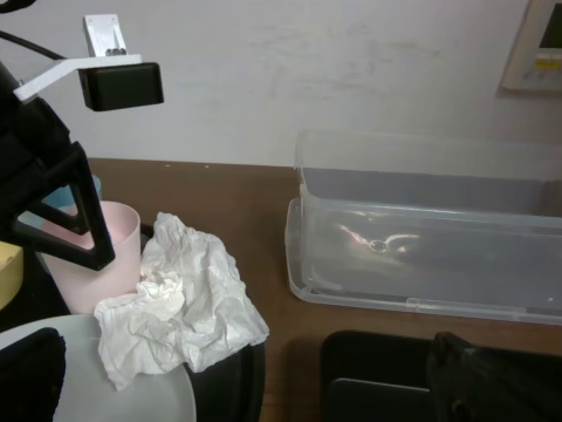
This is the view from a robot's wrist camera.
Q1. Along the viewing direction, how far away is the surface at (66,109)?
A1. Its depth is about 0.569 m.

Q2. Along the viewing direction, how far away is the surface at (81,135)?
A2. Its depth is about 0.591 m.

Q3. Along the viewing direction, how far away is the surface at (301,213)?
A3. Its depth is about 0.324 m.

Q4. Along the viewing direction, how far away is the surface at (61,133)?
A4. Its depth is about 0.190 m.

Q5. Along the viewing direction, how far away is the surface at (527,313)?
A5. Its depth is about 0.360 m.

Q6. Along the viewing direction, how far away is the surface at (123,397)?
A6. Its depth is about 0.244 m.

